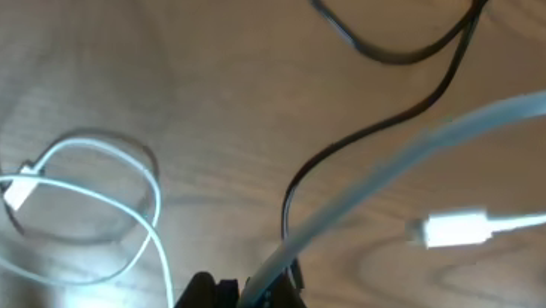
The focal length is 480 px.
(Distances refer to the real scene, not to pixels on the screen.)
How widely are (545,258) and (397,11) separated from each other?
12.30 inches

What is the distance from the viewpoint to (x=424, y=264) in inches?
17.69

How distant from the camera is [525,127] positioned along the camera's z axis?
1.460ft

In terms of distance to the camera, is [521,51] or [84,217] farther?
[521,51]

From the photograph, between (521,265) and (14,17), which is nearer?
(14,17)

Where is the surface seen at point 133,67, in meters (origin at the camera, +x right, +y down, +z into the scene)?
(-0.091, -0.056, 0.305)

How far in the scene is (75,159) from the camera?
1.015 ft

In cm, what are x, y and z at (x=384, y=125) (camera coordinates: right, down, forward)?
(8.7, -2.3, 38.9)

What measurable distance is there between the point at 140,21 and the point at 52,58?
0.192 ft

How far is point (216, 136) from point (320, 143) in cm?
8.3

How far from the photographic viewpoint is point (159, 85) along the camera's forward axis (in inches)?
12.40

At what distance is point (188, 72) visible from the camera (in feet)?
1.048

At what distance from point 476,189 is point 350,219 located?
0.419 feet

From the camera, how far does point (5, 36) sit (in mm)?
273

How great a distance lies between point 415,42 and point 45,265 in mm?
316

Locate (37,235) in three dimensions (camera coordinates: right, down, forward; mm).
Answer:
(-157, 55, 315)

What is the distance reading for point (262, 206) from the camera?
0.371 meters

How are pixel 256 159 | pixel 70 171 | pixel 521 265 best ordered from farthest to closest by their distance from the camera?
pixel 521 265 → pixel 256 159 → pixel 70 171

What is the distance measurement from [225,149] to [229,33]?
0.268 ft

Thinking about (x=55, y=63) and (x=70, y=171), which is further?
(x=70, y=171)

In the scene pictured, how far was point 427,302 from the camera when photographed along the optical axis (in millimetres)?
466

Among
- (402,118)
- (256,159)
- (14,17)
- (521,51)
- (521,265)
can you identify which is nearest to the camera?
(14,17)

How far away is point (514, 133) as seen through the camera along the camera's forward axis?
442mm
